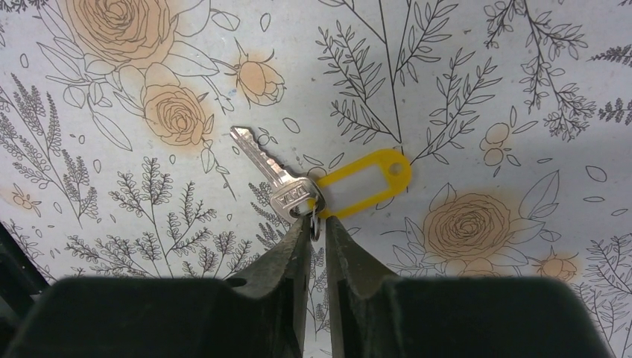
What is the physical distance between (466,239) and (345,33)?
11.1 cm

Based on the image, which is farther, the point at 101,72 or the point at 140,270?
the point at 140,270

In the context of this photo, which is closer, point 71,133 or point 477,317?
point 477,317

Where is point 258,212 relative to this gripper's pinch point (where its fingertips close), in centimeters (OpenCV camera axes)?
(-2.8, -0.4, 0.6)

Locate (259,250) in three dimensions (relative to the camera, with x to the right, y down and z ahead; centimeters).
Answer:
(-3.1, 3.5, 16.6)

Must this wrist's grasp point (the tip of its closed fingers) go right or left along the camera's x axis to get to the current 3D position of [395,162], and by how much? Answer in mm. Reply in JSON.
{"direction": "right", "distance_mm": 34}

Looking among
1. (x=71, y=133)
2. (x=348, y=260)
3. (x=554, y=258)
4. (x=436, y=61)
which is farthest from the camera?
(x=554, y=258)

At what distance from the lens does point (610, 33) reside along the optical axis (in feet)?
0.370

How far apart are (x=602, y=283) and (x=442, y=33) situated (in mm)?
157

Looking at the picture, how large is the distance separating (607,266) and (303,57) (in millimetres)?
181

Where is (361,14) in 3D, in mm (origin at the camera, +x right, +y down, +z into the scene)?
(15, -59, 113)

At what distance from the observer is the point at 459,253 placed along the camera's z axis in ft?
0.530

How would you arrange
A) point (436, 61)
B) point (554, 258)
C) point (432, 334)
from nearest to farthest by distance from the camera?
point (432, 334) < point (436, 61) < point (554, 258)

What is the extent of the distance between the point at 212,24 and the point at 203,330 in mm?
116

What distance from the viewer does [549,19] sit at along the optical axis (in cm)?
11.1

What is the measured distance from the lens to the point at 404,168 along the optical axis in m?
0.141

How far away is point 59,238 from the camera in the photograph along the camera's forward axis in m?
0.169

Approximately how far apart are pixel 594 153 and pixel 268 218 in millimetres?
145

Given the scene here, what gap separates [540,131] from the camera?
130 mm

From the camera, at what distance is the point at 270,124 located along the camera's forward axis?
0.440 feet

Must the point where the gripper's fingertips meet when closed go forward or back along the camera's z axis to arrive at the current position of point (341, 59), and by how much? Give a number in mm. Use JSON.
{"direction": "back", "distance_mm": 29}

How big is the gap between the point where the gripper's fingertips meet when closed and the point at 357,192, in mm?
23

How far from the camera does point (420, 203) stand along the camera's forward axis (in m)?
0.149

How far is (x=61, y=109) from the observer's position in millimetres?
135

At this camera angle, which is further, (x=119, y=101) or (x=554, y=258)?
(x=554, y=258)

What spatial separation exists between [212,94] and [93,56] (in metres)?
0.047

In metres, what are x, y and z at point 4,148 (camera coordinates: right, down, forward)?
(-0.143, -0.016, 0.145)
